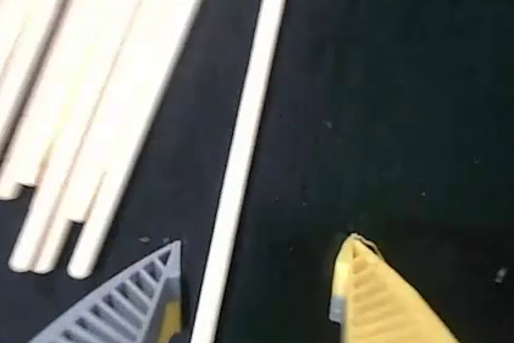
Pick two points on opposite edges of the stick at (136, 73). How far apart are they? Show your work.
Physical size ~ 1.5 cm
Opposite edges: (116, 65), (165, 85)
Apparent size = sqrt((165 - 116)**2 + (85 - 65)**2) = 53 px
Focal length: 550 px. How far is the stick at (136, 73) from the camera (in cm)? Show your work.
Depth = focal length * physical size / apparent size = 550 * 1.5 / 53 = 15.6 cm
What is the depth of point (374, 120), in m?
0.148
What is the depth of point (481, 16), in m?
0.148
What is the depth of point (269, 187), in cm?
14.9
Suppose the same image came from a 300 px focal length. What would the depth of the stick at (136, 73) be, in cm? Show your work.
Depth = focal length * physical size / apparent size = 300 * 1.5 / 53 = 8.5 cm
